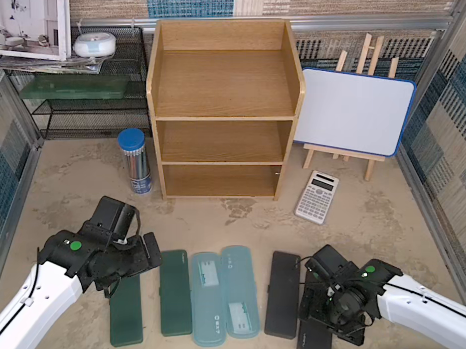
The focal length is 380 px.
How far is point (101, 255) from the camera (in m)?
0.544
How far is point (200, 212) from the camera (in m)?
1.046
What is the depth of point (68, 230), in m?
0.567
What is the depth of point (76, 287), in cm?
51.0
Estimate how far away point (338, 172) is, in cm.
112.2
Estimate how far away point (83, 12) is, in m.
0.947
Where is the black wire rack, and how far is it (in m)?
(116, 99), 0.959 m
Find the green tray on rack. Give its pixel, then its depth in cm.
(42, 86), 100.8 cm
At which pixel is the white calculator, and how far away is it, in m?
(315, 202), 1.042 m
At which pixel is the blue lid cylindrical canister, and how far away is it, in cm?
(131, 141), 93.8 cm
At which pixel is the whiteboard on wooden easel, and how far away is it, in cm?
(363, 114), 101.1 cm
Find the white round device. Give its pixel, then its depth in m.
(89, 45), 0.875 m
